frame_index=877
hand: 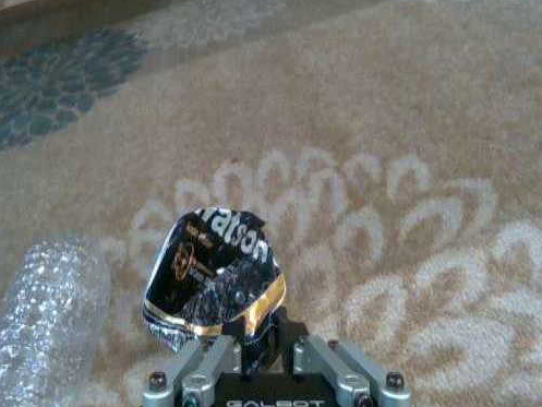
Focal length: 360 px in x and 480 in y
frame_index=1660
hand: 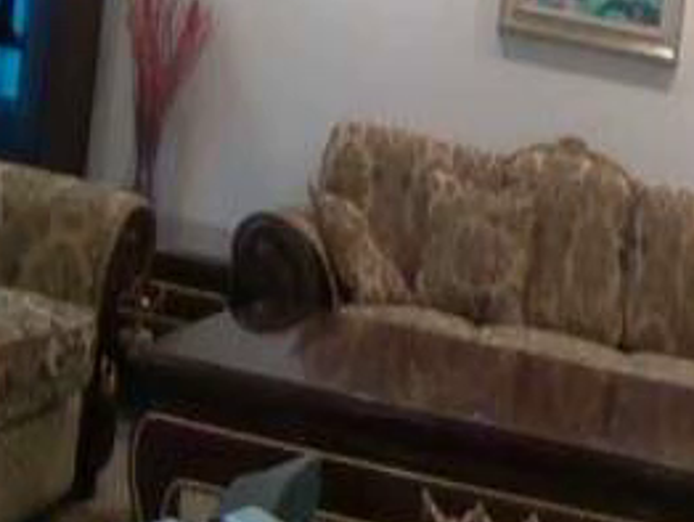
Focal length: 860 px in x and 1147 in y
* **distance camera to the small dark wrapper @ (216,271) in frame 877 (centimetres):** 21.7
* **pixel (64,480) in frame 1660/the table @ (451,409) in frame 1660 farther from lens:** pixel (64,480) in frame 1660
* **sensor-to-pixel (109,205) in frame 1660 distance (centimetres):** 251.9
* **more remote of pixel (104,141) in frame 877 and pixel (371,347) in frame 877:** pixel (104,141) in frame 877
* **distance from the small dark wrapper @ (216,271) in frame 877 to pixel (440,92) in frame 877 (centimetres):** 30.5
